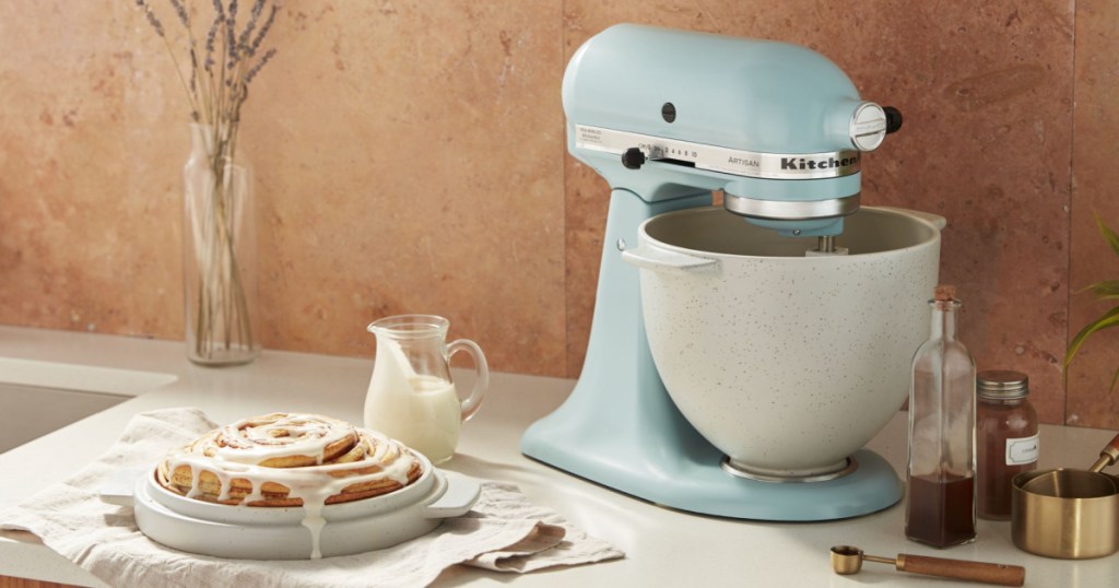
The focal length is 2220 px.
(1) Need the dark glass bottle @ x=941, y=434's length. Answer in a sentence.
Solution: It's about 0.18 metres long.
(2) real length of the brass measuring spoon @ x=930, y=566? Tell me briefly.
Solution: Approximately 0.13 metres.
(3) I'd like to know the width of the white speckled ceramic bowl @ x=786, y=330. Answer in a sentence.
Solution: I'd say 0.20 metres.
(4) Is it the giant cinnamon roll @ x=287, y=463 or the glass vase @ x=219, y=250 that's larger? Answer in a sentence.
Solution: bigger is the glass vase
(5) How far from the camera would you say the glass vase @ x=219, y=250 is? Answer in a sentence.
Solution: Its depth is about 2.05 metres.
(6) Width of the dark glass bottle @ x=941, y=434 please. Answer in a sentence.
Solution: That'd be about 0.04 metres.
